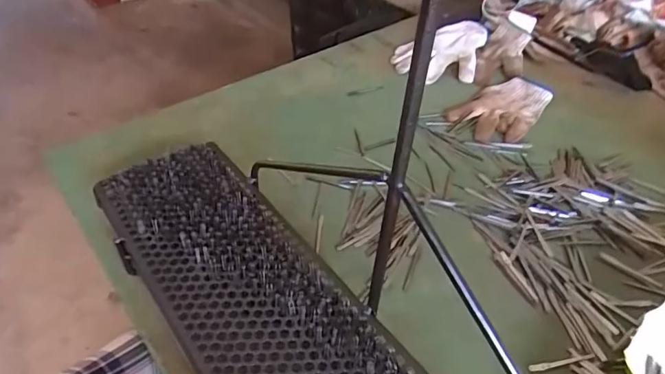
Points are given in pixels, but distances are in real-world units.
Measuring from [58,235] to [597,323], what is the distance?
1414 millimetres

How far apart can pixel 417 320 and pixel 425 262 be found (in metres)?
0.080

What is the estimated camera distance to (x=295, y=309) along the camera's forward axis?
1.342ft

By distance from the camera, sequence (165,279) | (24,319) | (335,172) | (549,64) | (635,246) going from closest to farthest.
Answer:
1. (335,172)
2. (165,279)
3. (635,246)
4. (549,64)
5. (24,319)

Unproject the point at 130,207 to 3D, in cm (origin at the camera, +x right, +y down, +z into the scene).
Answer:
(-20.9, 2.2, 48.5)

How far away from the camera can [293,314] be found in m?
0.408

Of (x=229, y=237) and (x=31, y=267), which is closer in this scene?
(x=229, y=237)

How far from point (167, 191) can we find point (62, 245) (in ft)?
3.540

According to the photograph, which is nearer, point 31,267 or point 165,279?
point 165,279

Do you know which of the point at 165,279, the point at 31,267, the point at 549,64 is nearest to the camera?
the point at 165,279

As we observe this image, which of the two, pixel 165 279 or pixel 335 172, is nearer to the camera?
pixel 335 172

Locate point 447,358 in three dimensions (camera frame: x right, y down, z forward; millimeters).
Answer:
(111, 165, 453)

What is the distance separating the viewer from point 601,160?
2.184ft

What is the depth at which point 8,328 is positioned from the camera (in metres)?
1.165

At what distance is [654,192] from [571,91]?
238 millimetres

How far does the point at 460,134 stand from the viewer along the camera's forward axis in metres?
0.723

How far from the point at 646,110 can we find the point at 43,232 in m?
1.546

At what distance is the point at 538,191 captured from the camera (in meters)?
0.622

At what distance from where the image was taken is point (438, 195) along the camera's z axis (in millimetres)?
617

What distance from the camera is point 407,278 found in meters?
0.520

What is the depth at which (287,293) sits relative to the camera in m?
0.417

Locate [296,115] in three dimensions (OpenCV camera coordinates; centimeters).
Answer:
(-5.7, -11.4, 74.4)

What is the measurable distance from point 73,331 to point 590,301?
113.3 centimetres
